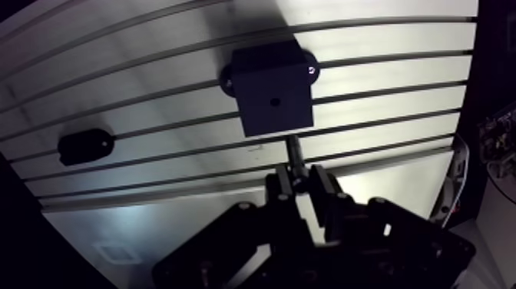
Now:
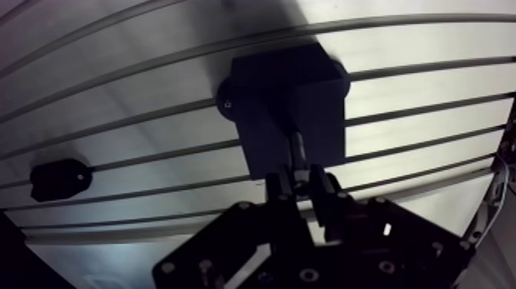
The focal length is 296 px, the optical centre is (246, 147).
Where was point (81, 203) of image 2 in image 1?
[99, 169]
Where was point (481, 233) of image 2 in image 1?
[449, 208]
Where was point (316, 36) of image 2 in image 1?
[294, 34]
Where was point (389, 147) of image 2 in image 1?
[357, 122]
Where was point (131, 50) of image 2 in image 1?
[156, 42]
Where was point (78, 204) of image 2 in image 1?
[96, 171]
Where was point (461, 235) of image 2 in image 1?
[432, 208]
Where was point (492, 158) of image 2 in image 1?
[451, 138]
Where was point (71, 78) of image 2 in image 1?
[104, 62]
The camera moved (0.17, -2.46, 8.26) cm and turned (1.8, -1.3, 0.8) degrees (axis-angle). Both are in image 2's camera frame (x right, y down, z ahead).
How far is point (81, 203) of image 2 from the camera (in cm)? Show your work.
In image 1: (99, 169)
Lens distortion: too large to triangulate
Depth by eye ~ 35.8 cm
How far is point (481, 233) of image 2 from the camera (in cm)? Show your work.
In image 1: (449, 208)
Lens distortion: too large to triangulate
Depth by eye ~ 39.0 cm
